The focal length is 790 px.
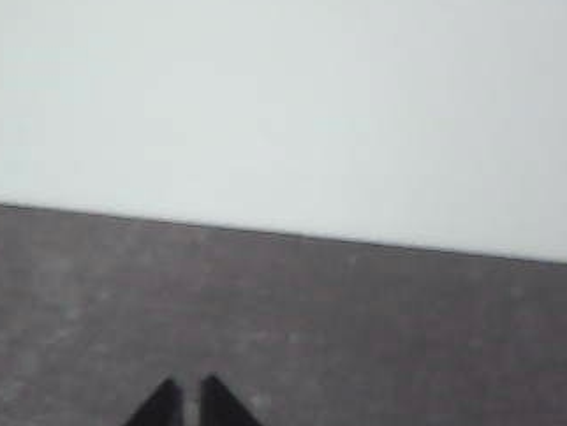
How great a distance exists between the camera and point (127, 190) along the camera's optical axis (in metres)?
0.763

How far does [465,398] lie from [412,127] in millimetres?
268

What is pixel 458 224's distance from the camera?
0.752 metres

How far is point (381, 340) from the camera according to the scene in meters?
0.597

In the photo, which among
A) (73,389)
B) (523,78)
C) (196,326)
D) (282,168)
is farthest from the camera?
(282,168)

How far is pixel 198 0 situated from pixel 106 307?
0.919 ft

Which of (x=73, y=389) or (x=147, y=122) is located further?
(x=147, y=122)

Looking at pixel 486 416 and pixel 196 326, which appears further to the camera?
pixel 196 326

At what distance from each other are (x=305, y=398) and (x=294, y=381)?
21 millimetres

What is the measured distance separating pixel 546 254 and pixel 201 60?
1.176 feet

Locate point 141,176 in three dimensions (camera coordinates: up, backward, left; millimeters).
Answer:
(35, -756, 136)

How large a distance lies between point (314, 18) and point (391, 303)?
25.0 centimetres

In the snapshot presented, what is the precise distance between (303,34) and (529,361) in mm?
321

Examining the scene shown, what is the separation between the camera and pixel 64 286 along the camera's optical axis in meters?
0.628

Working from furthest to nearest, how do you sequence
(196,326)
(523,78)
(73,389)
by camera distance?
1. (523,78)
2. (196,326)
3. (73,389)

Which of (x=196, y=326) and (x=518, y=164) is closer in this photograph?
(x=196, y=326)

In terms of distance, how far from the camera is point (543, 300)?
684 mm

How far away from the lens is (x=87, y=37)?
708 mm

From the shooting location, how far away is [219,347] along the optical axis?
1.851ft

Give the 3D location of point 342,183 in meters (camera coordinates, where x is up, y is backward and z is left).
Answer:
(0.027, -0.745, -0.054)

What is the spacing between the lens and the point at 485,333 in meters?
0.620

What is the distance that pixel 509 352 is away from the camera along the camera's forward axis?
1.963 feet

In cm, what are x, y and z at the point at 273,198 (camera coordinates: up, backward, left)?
(1.4, -75.5, 0.9)
